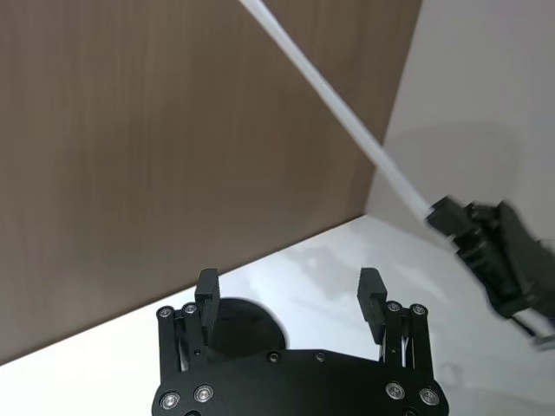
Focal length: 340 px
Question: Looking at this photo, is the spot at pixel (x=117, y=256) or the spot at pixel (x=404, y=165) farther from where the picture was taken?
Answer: The spot at pixel (x=404, y=165)

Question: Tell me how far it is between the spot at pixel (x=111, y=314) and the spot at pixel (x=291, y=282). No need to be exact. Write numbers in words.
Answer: Twenty-five centimetres

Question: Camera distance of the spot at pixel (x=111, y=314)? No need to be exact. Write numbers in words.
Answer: Forty centimetres

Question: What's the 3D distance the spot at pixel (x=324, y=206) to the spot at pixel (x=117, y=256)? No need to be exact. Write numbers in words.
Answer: Forty-one centimetres

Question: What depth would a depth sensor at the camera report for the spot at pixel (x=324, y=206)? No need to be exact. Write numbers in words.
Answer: Sixty-eight centimetres

